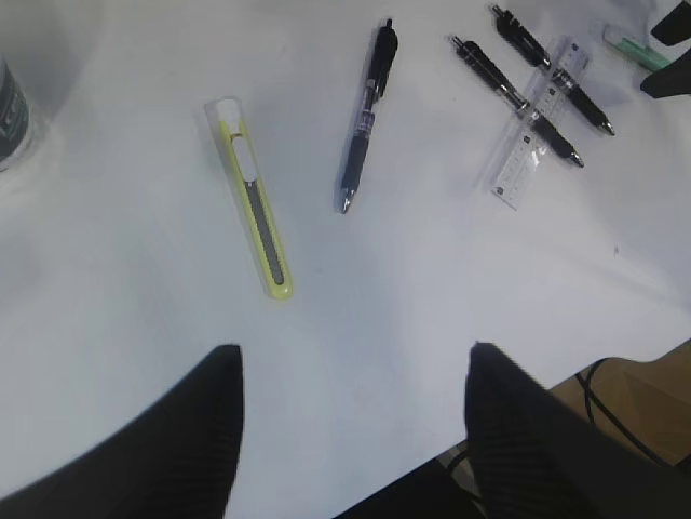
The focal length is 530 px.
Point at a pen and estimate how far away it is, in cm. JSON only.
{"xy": [387, 42], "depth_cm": 37.8}
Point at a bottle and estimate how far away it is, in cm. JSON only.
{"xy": [15, 129], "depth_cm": 25.4}
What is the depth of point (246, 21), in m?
0.351
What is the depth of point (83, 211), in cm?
30.1
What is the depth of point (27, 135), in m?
0.275
